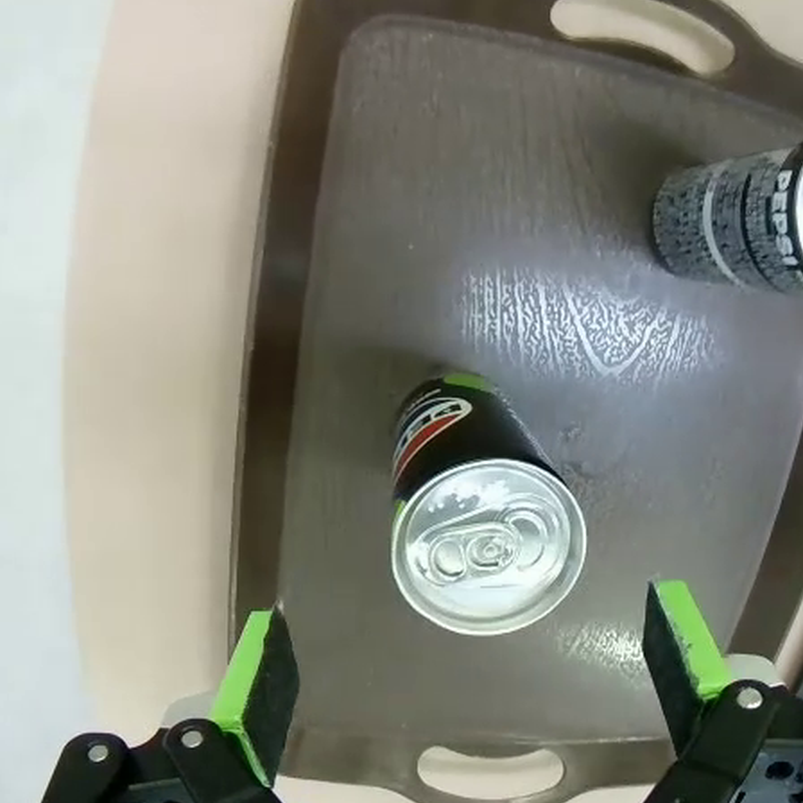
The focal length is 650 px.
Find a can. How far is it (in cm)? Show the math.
Position in the image: (490, 531)
Edges: (397, 504), (578, 504)
Size in pixels = 578 - 397 = 181 px
True size ≈ 4.7 cm
Depth = focal length * true size / size in pixels = 650 * 4.7 / 181 = 16.9 cm
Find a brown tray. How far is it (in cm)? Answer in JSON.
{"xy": [470, 164], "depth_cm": 25.0}
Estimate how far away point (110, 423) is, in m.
0.275
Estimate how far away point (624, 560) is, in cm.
30.3
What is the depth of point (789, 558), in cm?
29.8
